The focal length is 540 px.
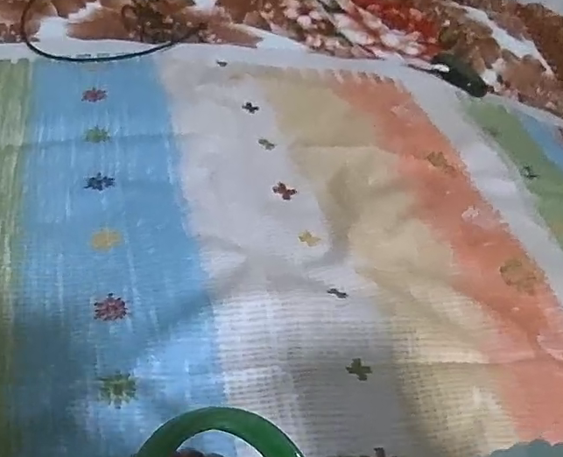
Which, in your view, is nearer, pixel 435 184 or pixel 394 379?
pixel 394 379

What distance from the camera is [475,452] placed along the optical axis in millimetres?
298

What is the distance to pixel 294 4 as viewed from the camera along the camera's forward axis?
2.364 ft

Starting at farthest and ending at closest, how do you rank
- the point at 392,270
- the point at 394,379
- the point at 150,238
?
the point at 392,270 > the point at 150,238 > the point at 394,379

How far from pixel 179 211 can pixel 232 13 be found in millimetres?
396

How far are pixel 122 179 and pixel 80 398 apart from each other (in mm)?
185

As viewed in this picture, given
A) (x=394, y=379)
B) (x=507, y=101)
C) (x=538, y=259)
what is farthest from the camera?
(x=507, y=101)

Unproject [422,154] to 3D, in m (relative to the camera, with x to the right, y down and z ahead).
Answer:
(0.145, -0.079, 0.536)

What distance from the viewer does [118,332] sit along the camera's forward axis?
289mm

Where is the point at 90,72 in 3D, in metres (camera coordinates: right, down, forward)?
(-0.177, -0.162, 0.498)

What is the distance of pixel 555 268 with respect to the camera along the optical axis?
476 mm

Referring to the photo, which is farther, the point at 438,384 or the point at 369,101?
the point at 369,101

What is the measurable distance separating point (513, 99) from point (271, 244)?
1.950 feet

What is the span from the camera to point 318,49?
0.665 metres

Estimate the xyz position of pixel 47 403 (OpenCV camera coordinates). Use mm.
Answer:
(-119, 88, 245)

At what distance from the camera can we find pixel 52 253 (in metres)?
0.320

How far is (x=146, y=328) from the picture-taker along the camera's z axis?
0.968 ft

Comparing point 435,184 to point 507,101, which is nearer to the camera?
point 435,184

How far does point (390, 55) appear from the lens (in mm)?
718

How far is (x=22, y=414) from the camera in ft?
0.773

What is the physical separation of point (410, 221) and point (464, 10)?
2.017ft

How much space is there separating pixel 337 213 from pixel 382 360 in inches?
5.26

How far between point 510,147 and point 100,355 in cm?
56.0
